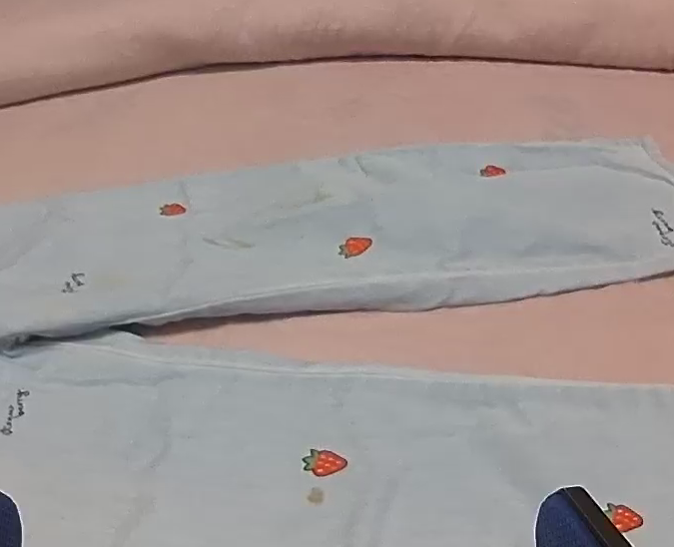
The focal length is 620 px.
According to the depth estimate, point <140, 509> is twenty-seven centimetres from the camera.
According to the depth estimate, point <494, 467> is twenty-eight centimetres from the camera.
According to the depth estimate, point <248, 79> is fifty-nine centimetres from the camera.
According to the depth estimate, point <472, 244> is thirty-nine centimetres from the camera.
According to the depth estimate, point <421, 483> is twenty-eight centimetres from the camera.
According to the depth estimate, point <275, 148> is fifty centimetres from the camera.
